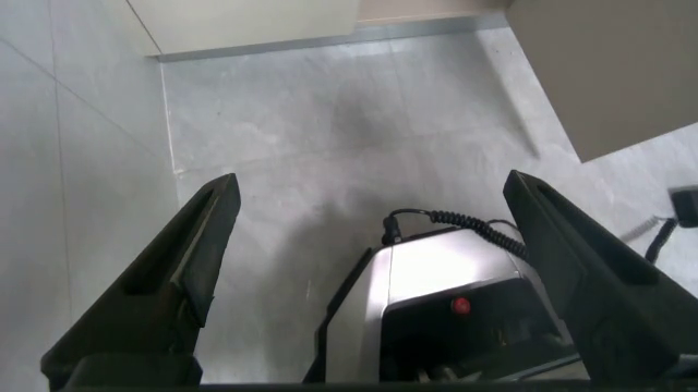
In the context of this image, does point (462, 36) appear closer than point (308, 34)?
No

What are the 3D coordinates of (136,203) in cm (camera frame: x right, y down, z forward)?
(-34.8, 0.5, 58.5)

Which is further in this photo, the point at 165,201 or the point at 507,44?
the point at 507,44

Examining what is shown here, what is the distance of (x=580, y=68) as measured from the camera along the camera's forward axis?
2.466 feet

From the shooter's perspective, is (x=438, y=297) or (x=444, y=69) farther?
(x=444, y=69)

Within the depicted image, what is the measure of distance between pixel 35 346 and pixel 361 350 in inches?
14.56

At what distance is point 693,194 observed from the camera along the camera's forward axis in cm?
92.6

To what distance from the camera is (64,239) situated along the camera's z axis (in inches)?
15.51

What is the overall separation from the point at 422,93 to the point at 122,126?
0.667 m

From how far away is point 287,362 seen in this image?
2.460ft

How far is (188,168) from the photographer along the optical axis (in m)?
0.795

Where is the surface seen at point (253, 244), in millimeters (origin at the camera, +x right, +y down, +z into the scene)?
(-210, 99, 798)

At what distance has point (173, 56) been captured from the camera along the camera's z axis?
0.813 m

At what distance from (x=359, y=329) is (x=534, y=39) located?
77.6 cm

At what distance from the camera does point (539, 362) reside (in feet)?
1.490

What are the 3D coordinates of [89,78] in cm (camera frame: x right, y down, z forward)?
(-36.2, -17.1, 49.7)

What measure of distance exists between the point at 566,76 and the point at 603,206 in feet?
1.211

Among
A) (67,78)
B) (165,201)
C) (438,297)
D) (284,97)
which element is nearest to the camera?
(67,78)

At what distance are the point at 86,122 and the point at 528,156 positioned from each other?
933 millimetres

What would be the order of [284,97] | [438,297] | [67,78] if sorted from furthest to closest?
[284,97], [438,297], [67,78]

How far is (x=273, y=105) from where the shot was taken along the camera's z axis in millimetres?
846

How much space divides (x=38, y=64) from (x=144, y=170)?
0.268m

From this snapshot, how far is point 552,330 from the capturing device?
0.564 meters
